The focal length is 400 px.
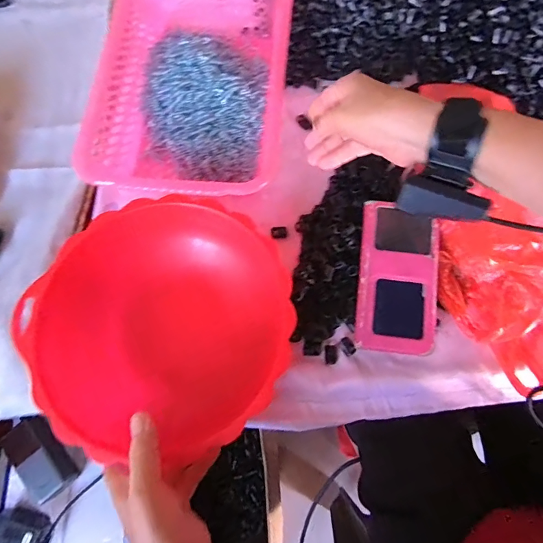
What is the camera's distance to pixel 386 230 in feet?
1.832

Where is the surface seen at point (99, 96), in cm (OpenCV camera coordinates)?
(-20.1, -20.8, 47.5)

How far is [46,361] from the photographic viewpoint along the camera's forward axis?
403 millimetres

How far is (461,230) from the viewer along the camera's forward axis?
0.407 m

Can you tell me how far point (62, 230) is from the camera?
47.8 centimetres

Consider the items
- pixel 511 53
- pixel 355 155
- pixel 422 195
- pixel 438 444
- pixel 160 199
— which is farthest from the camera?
pixel 438 444

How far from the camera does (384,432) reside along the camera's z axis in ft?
1.842

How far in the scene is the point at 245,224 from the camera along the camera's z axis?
0.412m

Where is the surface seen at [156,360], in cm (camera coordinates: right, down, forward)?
(-12.1, 9.4, 45.4)

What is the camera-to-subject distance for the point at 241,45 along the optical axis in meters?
0.549

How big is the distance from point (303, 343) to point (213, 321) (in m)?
0.103

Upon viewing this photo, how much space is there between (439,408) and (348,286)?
169 mm

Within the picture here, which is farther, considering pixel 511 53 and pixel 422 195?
pixel 511 53

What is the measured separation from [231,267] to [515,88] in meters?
0.431

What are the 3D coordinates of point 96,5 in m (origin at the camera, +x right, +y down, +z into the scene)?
(-0.260, -0.399, 0.590)

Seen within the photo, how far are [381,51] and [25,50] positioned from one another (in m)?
0.503

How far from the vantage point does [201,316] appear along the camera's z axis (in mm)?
462

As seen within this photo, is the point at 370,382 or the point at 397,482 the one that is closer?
the point at 370,382

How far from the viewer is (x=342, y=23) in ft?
1.664

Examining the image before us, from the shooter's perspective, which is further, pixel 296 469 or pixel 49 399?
pixel 296 469

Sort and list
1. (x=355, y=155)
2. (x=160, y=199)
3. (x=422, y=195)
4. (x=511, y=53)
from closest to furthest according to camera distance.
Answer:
(x=422, y=195) → (x=355, y=155) → (x=160, y=199) → (x=511, y=53)

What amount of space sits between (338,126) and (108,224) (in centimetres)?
25.5

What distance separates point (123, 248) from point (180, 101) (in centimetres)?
20.0
